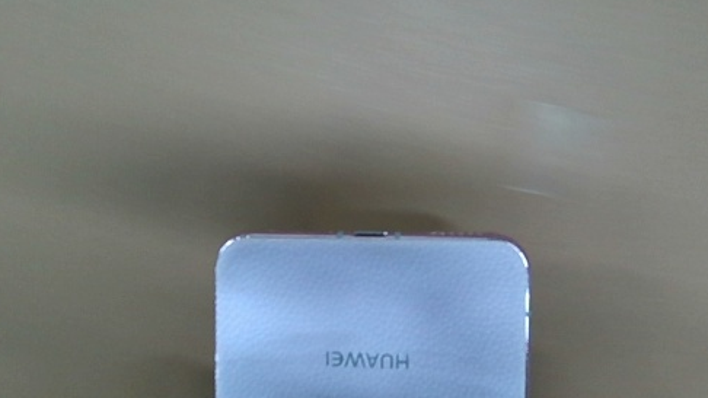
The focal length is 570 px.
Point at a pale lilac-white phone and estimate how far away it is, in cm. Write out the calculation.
Location: (372, 352)
Edges: (216, 392), (526, 392)
Size in pixels = 526 - 216 = 310 px
Actual size: about 7.1 cm
Distance = focal length * actual size / size in pixels = 570 * 7.1 / 310 = 13.1 cm
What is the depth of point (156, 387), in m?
0.200
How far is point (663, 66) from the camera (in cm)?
18.6
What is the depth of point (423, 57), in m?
0.184
